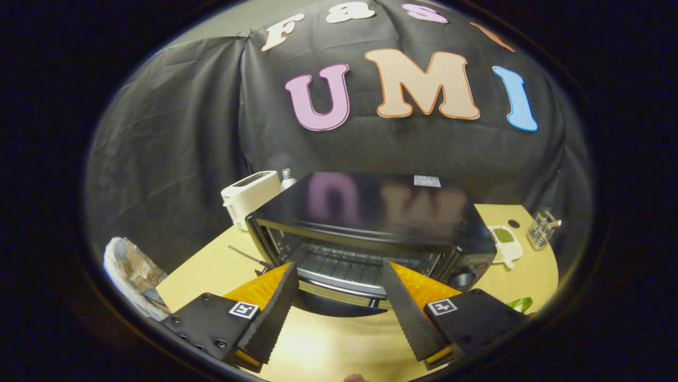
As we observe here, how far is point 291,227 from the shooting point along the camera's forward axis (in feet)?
0.672

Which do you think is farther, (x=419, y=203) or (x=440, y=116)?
(x=440, y=116)

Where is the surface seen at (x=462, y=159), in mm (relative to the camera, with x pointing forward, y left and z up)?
(484, -411, 152)

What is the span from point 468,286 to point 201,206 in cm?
97.2

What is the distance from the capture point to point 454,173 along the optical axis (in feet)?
1.713

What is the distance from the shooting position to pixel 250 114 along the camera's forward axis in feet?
2.246

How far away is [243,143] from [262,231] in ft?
2.542

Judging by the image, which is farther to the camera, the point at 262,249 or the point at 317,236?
the point at 262,249

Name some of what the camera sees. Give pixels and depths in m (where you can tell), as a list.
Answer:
- black toaster oven (371, 212): 0.218 m
- white toaster (249, 196): 0.484 m
- cloth-lined basket (132, 270)
- small bottle (287, 178): 0.494 m
- clear glass holder (540, 231)
- wooden table (212, 265): 0.355 m

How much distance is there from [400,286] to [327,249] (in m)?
0.262

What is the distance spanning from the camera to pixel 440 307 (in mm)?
60

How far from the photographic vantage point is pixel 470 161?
1.552ft

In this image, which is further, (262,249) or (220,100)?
(220,100)

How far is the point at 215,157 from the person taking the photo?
0.660 m

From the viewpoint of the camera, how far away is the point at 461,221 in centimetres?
17.6

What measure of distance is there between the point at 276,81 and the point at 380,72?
18.30 inches

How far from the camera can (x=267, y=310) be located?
0.225ft

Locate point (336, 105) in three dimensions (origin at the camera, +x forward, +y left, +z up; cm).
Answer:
(56.2, 2.6, 39.2)
